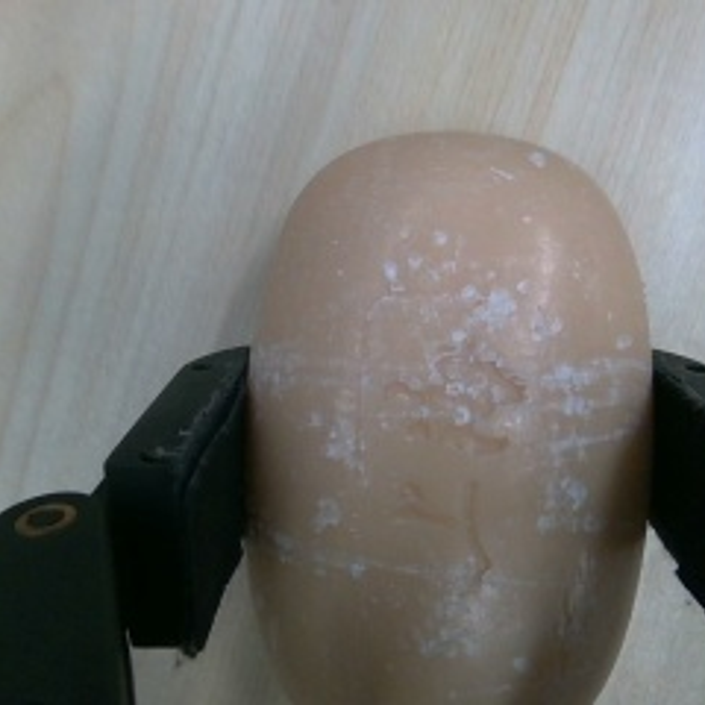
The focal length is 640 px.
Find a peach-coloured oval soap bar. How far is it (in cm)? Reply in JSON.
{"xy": [450, 351], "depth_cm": 7.4}
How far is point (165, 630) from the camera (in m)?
0.07
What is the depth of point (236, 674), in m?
0.12
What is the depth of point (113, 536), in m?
0.07
